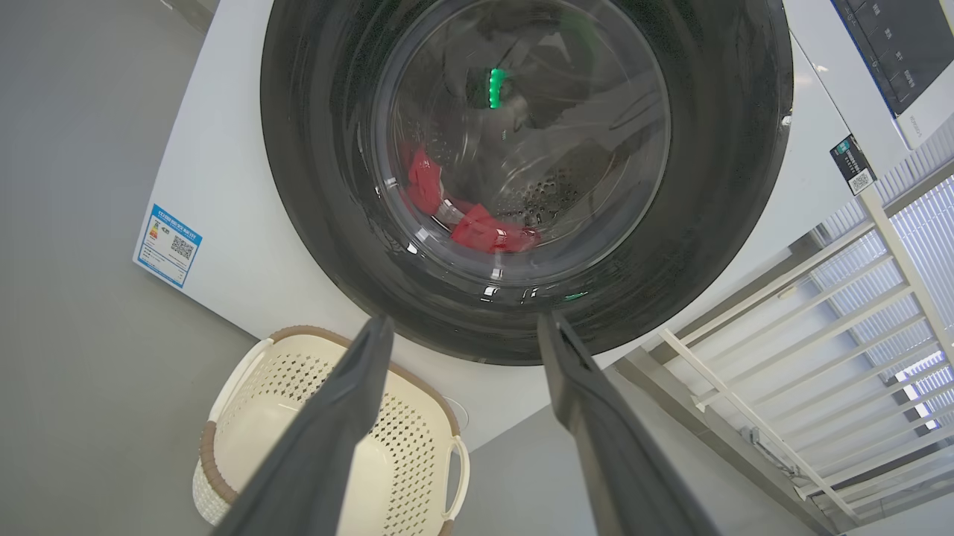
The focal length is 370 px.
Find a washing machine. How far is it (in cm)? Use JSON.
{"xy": [458, 164], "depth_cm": 42.6}
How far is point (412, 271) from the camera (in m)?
0.399
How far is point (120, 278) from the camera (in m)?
0.462
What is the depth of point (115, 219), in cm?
50.3
